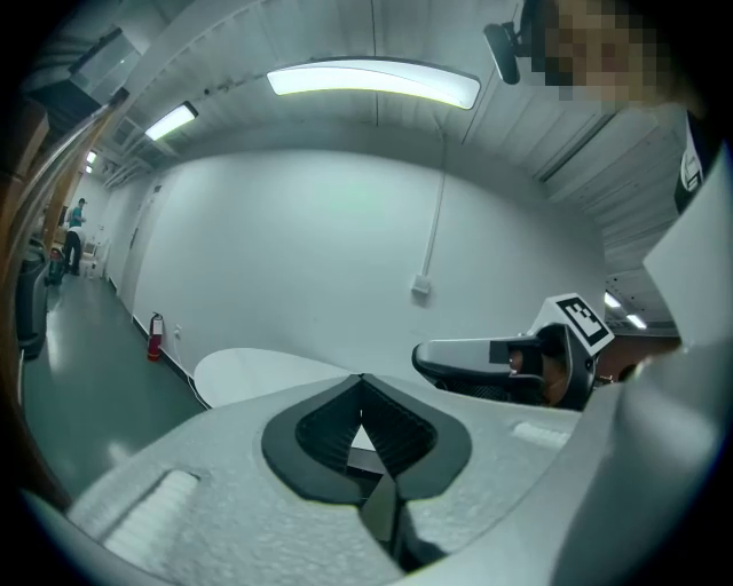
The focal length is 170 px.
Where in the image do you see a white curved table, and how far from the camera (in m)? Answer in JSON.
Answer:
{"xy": [263, 372], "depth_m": 0.636}

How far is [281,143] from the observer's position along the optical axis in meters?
1.207

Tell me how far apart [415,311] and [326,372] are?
597mm

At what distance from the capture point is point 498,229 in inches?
39.83

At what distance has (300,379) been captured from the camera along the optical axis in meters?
0.700

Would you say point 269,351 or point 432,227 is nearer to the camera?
point 269,351

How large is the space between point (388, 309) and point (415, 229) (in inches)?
20.96

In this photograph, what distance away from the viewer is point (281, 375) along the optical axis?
66.2 centimetres

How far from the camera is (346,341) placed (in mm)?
988

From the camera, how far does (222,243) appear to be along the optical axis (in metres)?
1.126

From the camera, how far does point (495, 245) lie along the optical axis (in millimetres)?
1002

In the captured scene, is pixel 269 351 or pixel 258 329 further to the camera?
pixel 258 329

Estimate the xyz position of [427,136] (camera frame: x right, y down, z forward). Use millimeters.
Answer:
(521, -1322, 1124)

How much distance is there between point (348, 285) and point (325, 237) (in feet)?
1.155

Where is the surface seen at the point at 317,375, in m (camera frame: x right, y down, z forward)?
(-0.239, 0.415, 0.788)

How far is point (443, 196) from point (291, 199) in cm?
108.9

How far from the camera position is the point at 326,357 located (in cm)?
98.4

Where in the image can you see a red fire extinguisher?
(155, 334)
